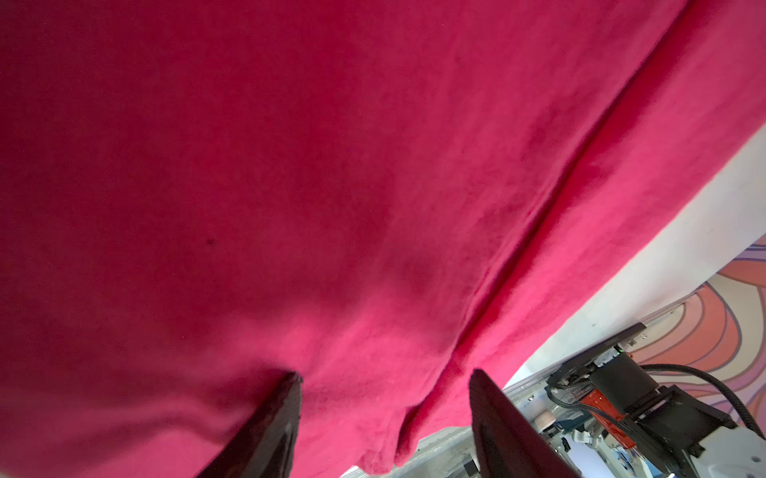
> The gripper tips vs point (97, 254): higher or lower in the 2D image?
Lower.
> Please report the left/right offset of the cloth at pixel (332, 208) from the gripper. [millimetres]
Left: 12 millimetres.
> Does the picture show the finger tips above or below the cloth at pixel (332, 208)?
Below.
